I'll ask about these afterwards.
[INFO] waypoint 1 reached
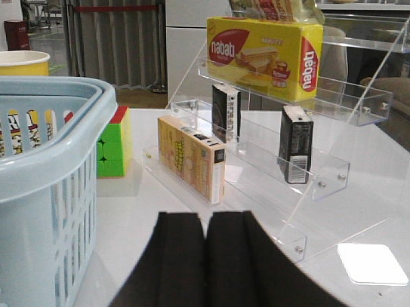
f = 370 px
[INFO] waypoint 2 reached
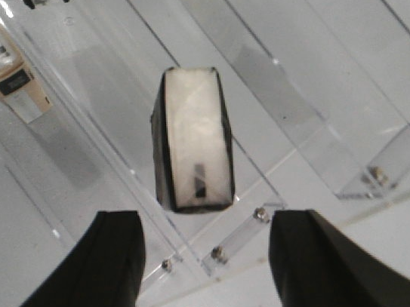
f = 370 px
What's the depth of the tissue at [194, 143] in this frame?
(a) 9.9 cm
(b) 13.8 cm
b
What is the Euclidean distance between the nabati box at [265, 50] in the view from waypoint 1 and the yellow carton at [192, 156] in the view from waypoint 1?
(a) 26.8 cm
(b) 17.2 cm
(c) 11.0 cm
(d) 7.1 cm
b
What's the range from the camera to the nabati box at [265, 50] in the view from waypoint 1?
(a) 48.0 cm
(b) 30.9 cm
a
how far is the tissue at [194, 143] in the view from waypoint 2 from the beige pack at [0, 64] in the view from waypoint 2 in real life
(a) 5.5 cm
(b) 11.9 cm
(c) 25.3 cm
b
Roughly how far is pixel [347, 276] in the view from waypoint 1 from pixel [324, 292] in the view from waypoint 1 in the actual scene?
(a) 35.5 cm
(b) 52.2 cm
a
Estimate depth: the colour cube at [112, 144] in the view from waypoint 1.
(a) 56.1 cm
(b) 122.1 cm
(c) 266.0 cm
a
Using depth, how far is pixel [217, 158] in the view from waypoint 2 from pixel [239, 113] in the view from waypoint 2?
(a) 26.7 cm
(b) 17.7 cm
b
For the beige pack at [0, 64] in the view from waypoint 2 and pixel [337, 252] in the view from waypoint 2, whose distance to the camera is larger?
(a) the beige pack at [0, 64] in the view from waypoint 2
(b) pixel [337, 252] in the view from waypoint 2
a
